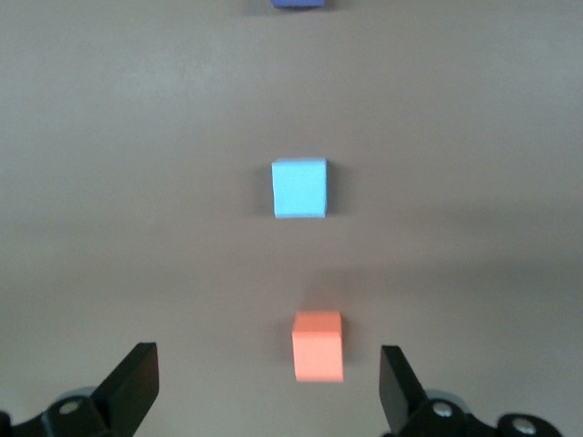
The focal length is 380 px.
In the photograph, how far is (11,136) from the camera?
518 mm

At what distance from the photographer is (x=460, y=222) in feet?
1.57

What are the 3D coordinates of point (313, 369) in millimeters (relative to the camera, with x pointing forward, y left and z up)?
(485, -28, -193)

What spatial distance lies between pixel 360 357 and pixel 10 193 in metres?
0.55

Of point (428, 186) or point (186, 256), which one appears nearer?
point (428, 186)

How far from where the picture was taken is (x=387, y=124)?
45.9cm

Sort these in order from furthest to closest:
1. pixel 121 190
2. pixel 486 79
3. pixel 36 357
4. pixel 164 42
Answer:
pixel 36 357 → pixel 121 190 → pixel 164 42 → pixel 486 79

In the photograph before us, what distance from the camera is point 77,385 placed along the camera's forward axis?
0.61m

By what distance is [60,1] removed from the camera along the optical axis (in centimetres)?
46.7

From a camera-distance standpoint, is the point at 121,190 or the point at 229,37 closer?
the point at 229,37

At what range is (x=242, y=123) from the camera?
1.571 feet

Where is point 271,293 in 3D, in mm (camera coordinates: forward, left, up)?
(532, 28, -104)

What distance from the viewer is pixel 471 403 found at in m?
0.54

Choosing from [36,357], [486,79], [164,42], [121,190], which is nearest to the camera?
[486,79]

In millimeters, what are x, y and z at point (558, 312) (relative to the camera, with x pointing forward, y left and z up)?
(492, -354, -125)

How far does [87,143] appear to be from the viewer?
0.51 metres

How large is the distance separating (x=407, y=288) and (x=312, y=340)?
0.15 m

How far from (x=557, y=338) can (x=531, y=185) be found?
0.22m

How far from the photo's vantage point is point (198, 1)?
0.45m

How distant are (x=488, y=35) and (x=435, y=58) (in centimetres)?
6.2

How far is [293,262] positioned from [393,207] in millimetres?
150

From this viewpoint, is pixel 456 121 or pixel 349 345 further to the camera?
pixel 349 345

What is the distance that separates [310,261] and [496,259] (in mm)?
241
